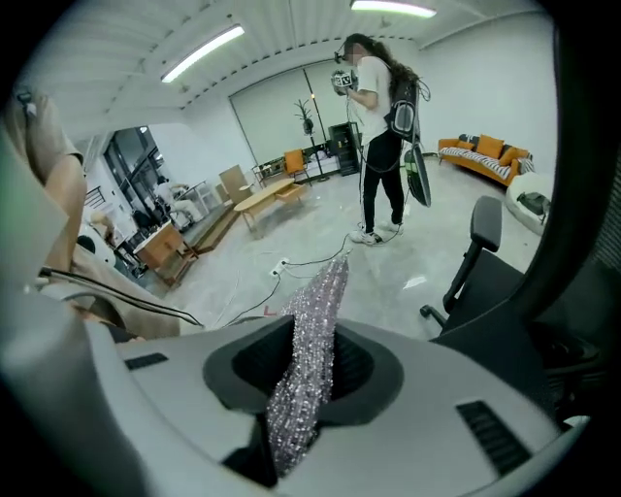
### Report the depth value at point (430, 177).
1.94m

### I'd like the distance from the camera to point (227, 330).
0.07m

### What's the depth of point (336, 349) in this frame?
0.08m

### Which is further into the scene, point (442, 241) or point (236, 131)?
point (236, 131)

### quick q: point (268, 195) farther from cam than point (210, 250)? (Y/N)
N

